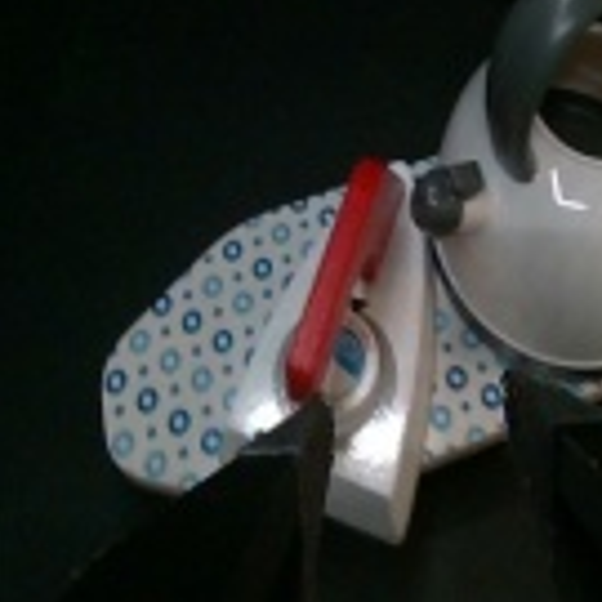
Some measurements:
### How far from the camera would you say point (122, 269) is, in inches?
14.7 in.

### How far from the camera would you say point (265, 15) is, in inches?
17.7 in.

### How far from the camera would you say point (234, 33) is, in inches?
17.4 in.

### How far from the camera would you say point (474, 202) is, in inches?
11.3 in.

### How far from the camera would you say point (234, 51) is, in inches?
17.2 in.

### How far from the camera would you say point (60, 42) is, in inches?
17.6 in.

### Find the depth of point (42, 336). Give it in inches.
14.2 in.

